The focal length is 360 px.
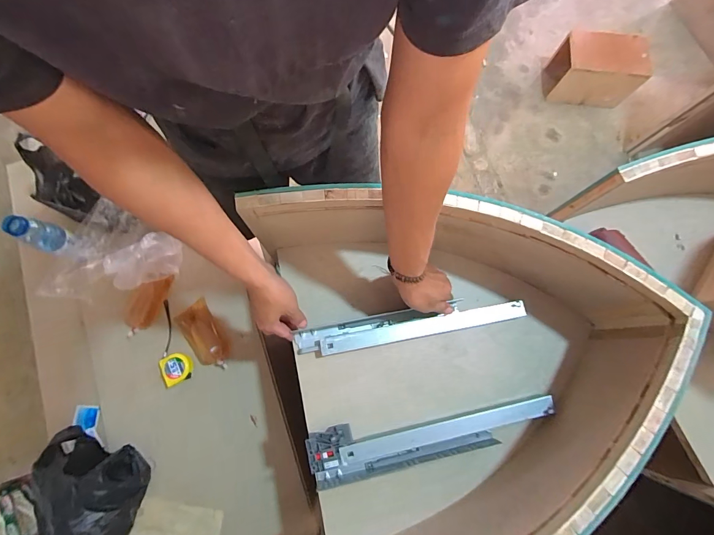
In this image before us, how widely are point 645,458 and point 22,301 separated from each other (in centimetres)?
179.7

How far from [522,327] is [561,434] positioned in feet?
0.608

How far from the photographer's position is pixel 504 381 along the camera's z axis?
0.631 meters

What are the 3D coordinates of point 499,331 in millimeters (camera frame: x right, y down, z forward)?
(263, 119, 669)

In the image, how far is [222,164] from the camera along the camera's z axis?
0.500m

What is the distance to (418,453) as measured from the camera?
1.938ft

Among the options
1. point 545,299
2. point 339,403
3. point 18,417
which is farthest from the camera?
point 18,417

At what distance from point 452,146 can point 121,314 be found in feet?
2.972

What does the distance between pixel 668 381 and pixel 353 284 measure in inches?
18.30

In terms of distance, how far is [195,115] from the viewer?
0.353 meters

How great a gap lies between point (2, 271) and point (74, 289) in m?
0.728

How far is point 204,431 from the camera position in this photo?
866mm

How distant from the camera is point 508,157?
163.7 cm

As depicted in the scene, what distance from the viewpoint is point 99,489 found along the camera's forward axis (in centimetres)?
74.5

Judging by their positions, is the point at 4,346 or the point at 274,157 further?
the point at 4,346

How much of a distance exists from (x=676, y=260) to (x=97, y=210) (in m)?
1.274

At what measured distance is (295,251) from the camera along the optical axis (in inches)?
26.55

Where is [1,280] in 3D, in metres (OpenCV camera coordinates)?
(-1.289, 0.048, 1.309)

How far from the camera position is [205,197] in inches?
16.65

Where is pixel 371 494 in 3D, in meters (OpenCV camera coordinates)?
(0.024, 0.372, 0.590)

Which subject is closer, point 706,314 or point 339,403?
point 706,314

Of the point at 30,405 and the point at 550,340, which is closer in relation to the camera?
the point at 550,340

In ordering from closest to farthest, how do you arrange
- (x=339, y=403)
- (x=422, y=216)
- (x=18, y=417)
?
(x=422, y=216) → (x=339, y=403) → (x=18, y=417)
